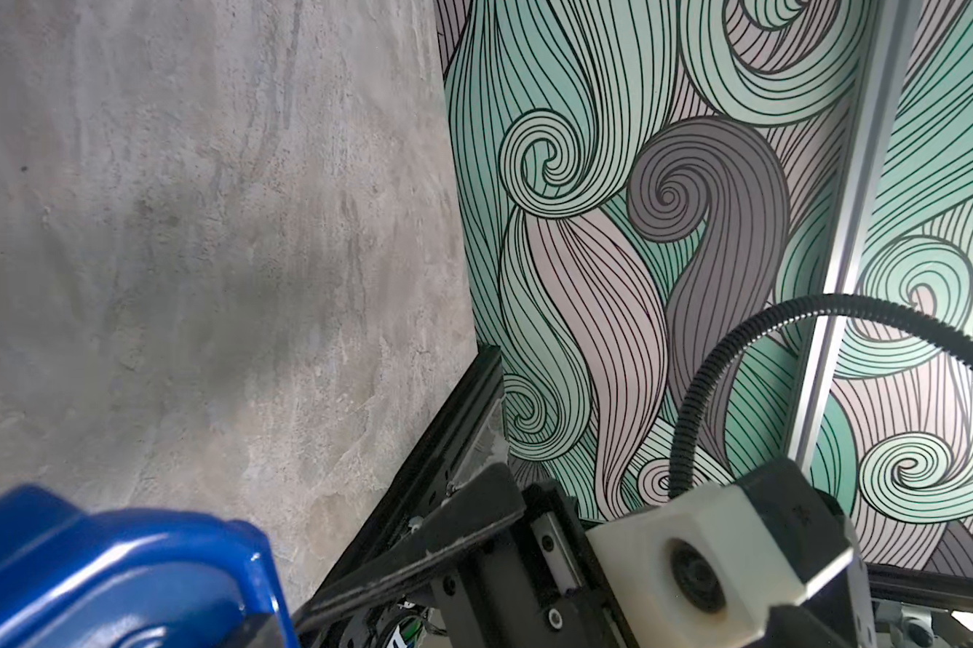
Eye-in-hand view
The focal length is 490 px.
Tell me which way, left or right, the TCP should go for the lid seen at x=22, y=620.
left
